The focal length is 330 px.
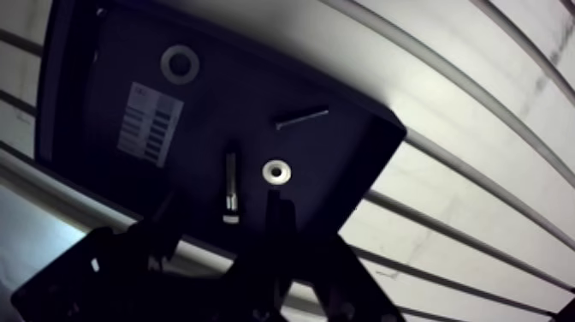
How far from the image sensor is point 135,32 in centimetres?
16.4

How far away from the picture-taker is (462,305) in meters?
0.291

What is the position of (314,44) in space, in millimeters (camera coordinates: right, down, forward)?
(17, -70, 173)

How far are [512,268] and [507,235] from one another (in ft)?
0.192

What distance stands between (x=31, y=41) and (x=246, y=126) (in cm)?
17.4

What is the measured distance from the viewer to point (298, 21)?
0.167 metres

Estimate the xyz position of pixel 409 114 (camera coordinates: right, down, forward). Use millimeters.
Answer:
(78, -34, 192)

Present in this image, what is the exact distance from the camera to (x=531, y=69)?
6.63 inches

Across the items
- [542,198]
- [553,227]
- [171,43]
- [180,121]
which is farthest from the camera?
[553,227]

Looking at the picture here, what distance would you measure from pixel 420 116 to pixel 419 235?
10.1 cm

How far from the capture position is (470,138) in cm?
19.7

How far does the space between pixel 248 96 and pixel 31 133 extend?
0.184m

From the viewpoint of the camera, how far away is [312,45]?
174 millimetres

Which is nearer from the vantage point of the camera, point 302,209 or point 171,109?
point 171,109

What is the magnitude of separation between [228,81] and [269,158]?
54mm

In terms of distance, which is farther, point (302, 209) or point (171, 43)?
point (302, 209)

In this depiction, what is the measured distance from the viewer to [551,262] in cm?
26.2

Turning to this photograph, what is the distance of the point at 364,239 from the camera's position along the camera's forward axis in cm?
24.2

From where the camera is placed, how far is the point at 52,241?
0.804 feet

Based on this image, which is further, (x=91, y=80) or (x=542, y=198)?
(x=542, y=198)

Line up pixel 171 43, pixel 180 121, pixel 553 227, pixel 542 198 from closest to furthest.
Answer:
pixel 171 43, pixel 180 121, pixel 542 198, pixel 553 227

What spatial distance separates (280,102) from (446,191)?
136 millimetres

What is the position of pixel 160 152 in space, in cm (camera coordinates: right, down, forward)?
(-8.0, -1.1, 20.3)
